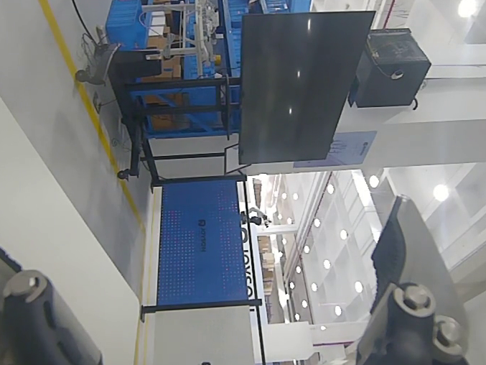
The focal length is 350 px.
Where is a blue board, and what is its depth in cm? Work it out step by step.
Location: (199, 266)
Opposite edges: (159, 244), (241, 239)
Size in the image = √((241 − 159)² + (244 − 239)²) = 82 px
True size ≈ 85.9 cm
Distance = focal length × true size ÷ size in the image = 350 × 85.9 ÷ 82 = 366.6 cm
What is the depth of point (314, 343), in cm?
532.6
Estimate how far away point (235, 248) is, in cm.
358.4
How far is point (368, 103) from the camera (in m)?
3.399
